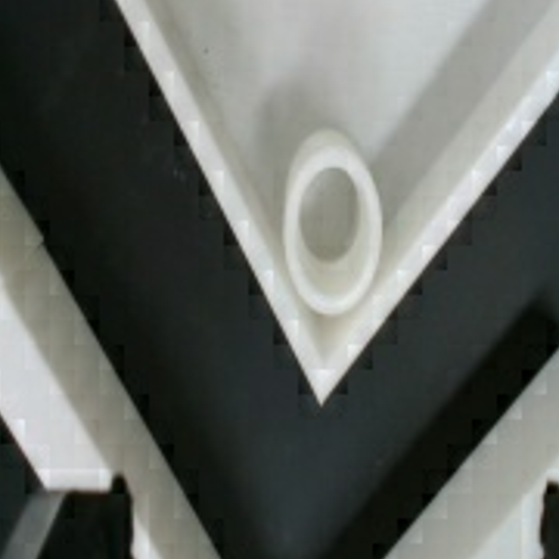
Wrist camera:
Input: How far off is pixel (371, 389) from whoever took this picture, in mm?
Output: 203 millimeters
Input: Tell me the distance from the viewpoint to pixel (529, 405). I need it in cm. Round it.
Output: 20 centimeters
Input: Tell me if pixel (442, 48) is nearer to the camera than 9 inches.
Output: yep
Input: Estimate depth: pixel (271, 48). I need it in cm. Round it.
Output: 18 centimeters
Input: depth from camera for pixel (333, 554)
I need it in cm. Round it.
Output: 22 centimeters
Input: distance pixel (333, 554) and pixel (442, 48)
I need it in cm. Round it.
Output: 13 centimeters
